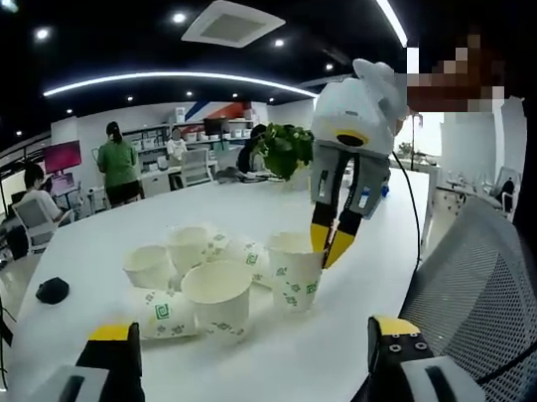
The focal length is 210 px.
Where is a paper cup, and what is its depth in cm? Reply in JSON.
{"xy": [217, 285], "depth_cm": 22.0}
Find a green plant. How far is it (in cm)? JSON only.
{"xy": [285, 146], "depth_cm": 80.2}
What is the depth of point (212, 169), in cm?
332.5
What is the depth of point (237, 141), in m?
5.559
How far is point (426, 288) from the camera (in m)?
0.248
